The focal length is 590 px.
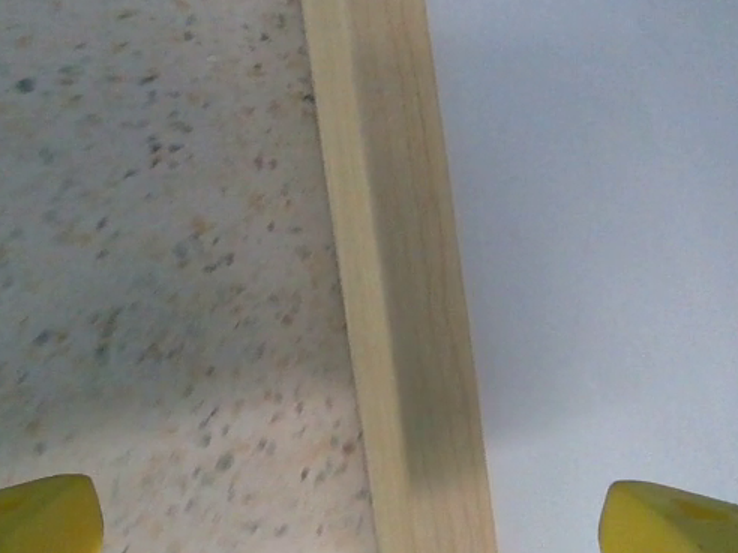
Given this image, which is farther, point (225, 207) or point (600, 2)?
point (600, 2)

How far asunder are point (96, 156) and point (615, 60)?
139mm

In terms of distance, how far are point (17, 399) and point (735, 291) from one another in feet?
0.639

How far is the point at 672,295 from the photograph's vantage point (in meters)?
0.172

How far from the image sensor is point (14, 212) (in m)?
0.114

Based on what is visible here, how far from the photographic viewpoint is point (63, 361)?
0.380 ft

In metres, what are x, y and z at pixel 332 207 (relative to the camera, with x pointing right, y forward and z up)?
(-0.008, 0.133, 0.016)

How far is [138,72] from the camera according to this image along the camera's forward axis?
0.404ft

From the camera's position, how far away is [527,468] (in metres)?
0.153

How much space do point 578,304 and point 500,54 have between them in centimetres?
6.9

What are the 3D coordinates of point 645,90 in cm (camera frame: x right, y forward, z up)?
(7.8, 17.0, 5.3)

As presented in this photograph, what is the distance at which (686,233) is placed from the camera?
17.4 centimetres

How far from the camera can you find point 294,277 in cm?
13.4

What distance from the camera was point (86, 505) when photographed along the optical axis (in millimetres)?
87

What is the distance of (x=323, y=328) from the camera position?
0.136 metres

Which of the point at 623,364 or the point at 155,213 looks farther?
the point at 623,364

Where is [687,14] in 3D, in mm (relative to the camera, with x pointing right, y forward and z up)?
(93, 177, 77)

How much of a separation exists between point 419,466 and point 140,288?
0.227ft

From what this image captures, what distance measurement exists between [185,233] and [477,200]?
0.238 feet

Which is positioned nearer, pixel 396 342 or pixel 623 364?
pixel 396 342
